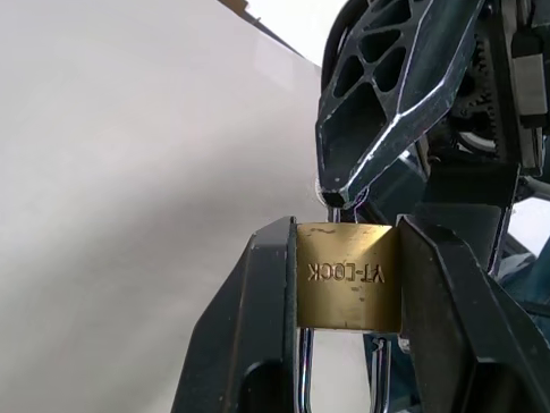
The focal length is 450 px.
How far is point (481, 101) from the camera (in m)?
0.143
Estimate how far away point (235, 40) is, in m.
0.571
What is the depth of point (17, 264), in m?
0.229
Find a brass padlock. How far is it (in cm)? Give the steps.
Position in the image: (347, 261)
Endpoints: (348, 224), (348, 329)
Apparent size = 329 - 224 = 105 px
True size ~ 2.3 cm
Depth = focal length * true size / apparent size = 450 * 2.3 / 105 = 9.9 cm
